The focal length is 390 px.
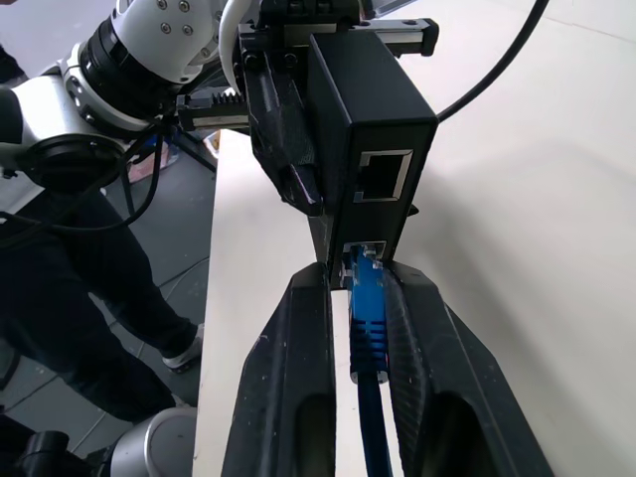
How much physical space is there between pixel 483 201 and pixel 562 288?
3.02 inches

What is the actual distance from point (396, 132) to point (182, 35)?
16.4 centimetres

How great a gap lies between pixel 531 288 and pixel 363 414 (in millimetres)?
158

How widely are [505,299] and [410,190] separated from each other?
14.2 cm

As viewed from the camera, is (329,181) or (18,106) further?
(18,106)

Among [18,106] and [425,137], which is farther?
[18,106]

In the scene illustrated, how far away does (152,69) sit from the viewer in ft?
0.701

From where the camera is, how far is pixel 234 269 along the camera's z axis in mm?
304

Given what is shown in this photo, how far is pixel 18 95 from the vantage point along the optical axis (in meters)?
0.229

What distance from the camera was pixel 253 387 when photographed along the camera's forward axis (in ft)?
0.203

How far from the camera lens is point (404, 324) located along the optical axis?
7.0 centimetres

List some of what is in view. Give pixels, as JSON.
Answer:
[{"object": "blue Ethernet cable", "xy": [365, 319]}]

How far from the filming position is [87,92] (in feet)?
0.738

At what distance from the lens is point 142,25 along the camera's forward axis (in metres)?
0.196

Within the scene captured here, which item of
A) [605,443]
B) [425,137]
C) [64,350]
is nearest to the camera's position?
[425,137]

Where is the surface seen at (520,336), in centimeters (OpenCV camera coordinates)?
(9.9, 4.7, 18.5)

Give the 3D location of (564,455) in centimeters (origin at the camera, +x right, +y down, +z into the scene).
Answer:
(9.6, 8.3, 14.7)

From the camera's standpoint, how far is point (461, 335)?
68 mm
